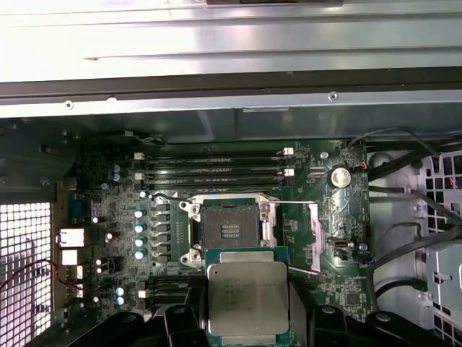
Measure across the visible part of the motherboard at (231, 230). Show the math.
Real size ≈ 28.3 cm
Opposite edges: (85, 230), (369, 230)
Apparent size = 369 − 85 = 284 px
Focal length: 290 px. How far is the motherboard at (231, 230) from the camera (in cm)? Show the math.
Distance from the camera = focal length × real size / apparent size = 290 × 28.3 / 284 = 28.9 cm
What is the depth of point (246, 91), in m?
0.15
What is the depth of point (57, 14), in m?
0.32
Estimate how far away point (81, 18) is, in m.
0.32
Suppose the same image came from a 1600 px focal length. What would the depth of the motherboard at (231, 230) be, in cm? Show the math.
Distance from the camera = focal length × real size / apparent size = 1600 × 28.3 / 284 = 159.4 cm
